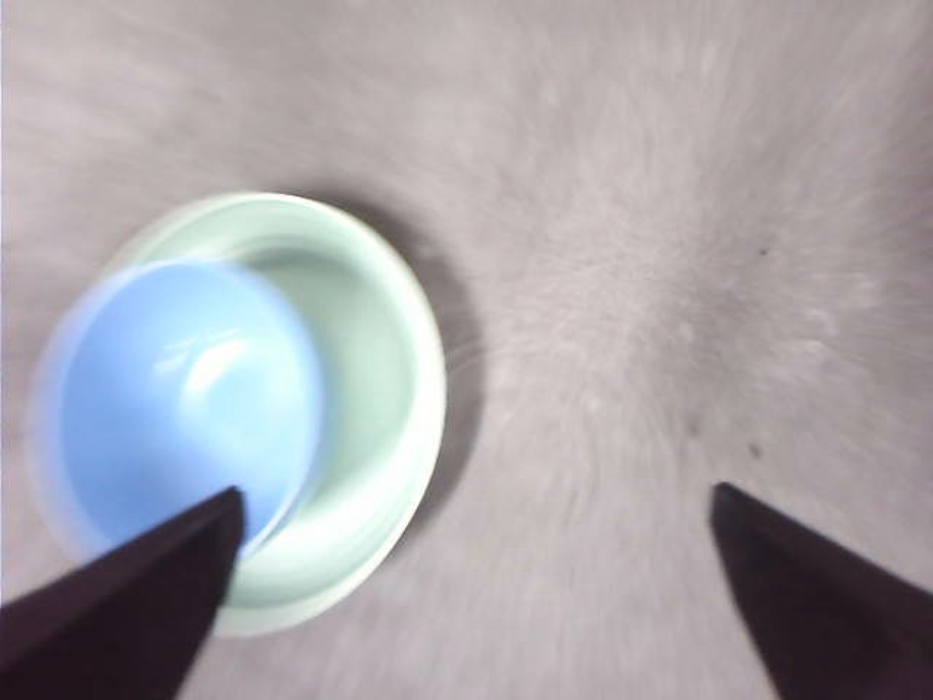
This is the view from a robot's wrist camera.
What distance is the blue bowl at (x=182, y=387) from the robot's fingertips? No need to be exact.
approx. 0.25 m

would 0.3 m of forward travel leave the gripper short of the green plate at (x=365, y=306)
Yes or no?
no

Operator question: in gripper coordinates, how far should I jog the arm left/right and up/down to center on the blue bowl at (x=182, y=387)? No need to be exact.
left 0.14 m / down 0.06 m

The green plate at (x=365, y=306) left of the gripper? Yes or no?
yes

